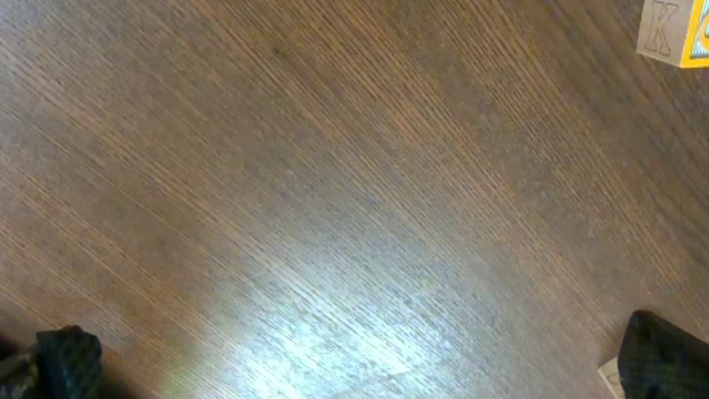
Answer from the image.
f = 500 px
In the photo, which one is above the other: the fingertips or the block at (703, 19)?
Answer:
The block at (703, 19)
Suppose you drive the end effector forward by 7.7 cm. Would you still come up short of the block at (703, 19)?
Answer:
Yep
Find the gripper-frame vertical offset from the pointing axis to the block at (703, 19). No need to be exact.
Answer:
Up by 4 cm
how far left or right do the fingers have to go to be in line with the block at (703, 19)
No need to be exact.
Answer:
Right by 14 cm
